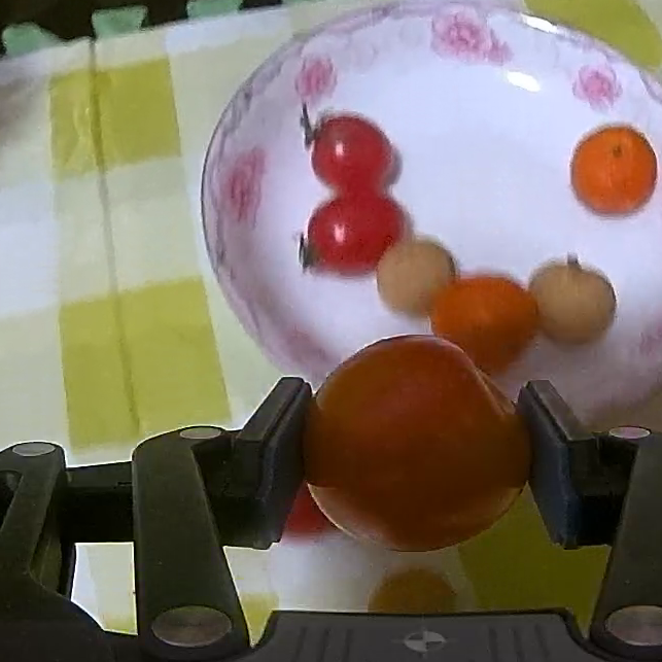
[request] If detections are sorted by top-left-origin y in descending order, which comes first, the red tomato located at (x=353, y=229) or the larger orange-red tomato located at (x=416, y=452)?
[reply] The larger orange-red tomato.
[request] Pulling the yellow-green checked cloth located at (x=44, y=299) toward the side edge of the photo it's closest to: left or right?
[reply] Left.
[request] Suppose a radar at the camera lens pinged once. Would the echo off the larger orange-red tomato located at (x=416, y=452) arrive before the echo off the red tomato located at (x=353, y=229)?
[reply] Yes.
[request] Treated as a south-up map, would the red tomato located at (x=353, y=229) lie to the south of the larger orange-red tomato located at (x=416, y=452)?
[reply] Yes.
